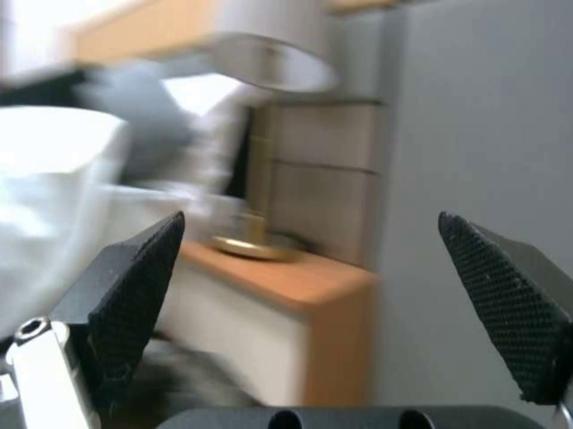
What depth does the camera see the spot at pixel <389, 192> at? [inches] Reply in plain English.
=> The spot at pixel <389, 192> has a depth from the camera of 26.1 in.
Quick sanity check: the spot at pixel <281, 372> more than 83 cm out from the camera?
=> no
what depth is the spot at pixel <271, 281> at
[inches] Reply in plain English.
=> In this image, the depth of the spot at pixel <271, 281> is roughly 19.3 in.
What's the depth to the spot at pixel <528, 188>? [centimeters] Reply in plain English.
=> The spot at pixel <528, 188> lies at roughly 51.5 cm from the camera.
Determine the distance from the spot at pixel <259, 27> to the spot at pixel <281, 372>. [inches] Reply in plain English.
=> Straight-line distance, the spot at pixel <259, 27> to the spot at pixel <281, 372>: 18.1 in.
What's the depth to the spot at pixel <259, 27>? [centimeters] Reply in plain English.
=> The range from the camera to the spot at pixel <259, 27> is 54.7 cm.
